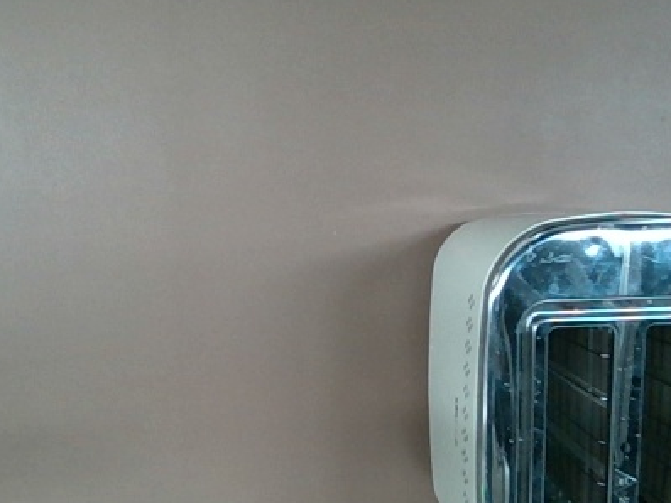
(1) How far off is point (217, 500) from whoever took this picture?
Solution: Maybe 52.2cm.
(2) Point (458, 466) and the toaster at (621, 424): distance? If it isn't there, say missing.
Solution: I'd say 9.8cm.
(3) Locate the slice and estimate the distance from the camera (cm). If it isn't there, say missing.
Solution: missing
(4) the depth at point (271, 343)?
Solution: Point (271, 343) sits about 51.6cm away.
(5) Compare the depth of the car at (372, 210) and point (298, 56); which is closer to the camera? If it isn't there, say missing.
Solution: missing
